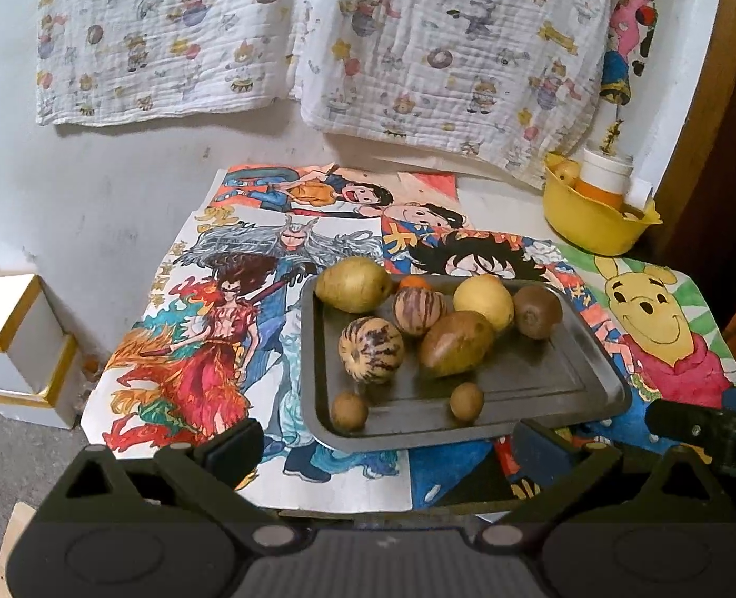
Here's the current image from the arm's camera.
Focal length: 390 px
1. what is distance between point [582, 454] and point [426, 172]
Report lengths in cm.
My estimate is 60 cm.
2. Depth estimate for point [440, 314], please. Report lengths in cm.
34 cm.
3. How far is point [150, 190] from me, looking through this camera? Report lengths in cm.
That's 63 cm.
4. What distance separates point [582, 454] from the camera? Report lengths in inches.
Maybe 3 in.
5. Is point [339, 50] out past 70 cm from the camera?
no
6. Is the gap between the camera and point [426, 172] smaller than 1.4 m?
yes
